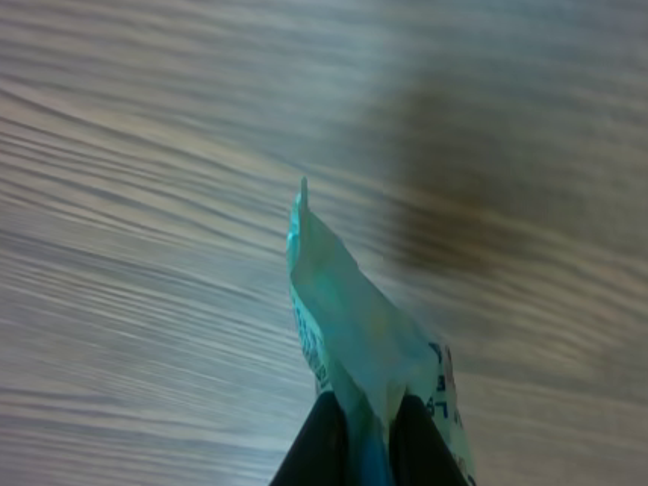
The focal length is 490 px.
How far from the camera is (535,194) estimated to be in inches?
7.80

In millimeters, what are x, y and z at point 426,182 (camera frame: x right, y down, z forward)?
(44, -26, 205)

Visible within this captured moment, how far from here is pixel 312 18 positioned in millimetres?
187

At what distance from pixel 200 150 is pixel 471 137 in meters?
0.12

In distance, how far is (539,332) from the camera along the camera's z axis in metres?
0.23

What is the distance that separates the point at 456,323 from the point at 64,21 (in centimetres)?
21.0

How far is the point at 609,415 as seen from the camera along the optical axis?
237 millimetres

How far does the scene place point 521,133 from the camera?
0.621 ft

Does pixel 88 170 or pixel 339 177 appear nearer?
pixel 339 177

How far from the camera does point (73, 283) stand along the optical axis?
0.26 m

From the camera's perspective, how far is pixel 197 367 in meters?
0.27

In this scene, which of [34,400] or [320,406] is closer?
[320,406]

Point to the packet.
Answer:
(361, 318)

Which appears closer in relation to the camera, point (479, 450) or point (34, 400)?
point (479, 450)

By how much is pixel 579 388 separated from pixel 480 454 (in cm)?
6.7

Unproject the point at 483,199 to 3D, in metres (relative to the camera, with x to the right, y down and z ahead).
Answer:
(0.068, -0.019, 0.203)

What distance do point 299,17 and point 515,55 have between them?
0.08 metres

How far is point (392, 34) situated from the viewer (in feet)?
0.60
